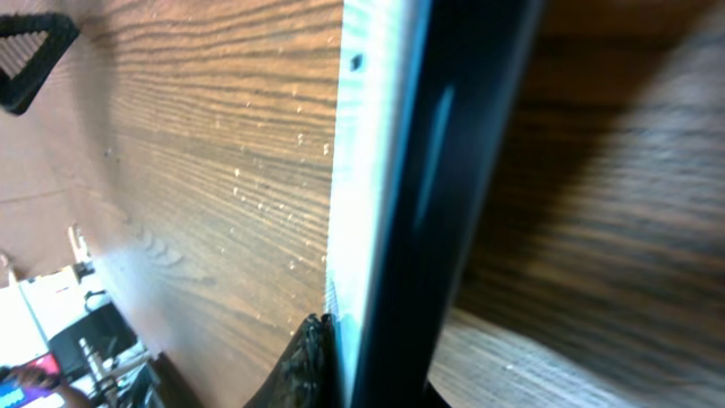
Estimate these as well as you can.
Q: the depth at the point at (195, 161)?
A: 193 mm
Q: the depth at the point at (514, 153)?
A: 76 mm
Q: the depth at the point at (553, 31)?
A: 65 mm
Q: the depth at the point at (131, 146)?
A: 268 mm
